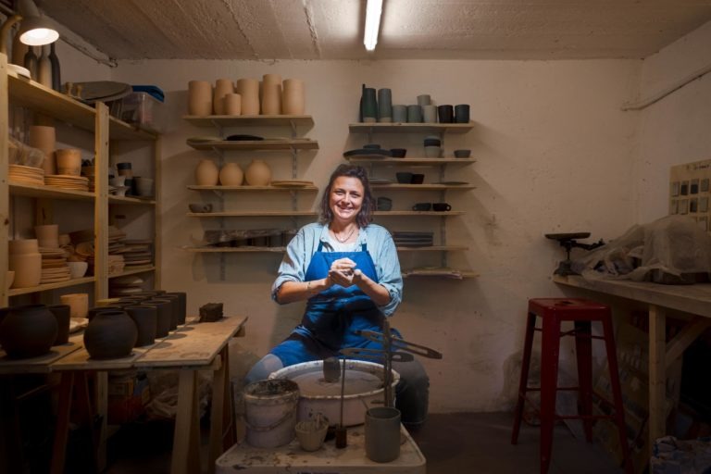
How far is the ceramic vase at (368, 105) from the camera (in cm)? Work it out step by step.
Edge pixels: (365, 84), (365, 122)
Physical size ≈ 27.4 cm
Apparent size = 122 - 84 = 38 px
Focal length ≈ 460 px
Distance from the camera = focal length · physical size / apparent size = 460 · 27.4 / 38 = 331.7 cm
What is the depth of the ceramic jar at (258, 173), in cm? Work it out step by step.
Edge pixels: (244, 174), (271, 174)
Physical size ≈ 19.9 cm
Apparent size = 271 - 244 = 27 px
Distance from the camera = focal length · physical size / apparent size = 460 · 19.9 / 27 = 339.0 cm
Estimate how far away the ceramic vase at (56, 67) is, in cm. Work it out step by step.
Edge pixels: (53, 42), (59, 91)
Physical size ≈ 27.8 cm
Apparent size = √((59 - 53)² + (91 - 42)²) = 49 px
Distance from the camera = focal length · physical size / apparent size = 460 · 27.8 / 49 = 261.0 cm
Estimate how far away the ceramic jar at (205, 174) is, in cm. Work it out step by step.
Edge pixels: (207, 159), (207, 186)
Physical size ≈ 20.3 cm
Apparent size = 186 - 159 = 27 px
Distance from the camera = focal length · physical size / apparent size = 460 · 20.3 / 27 = 345.9 cm
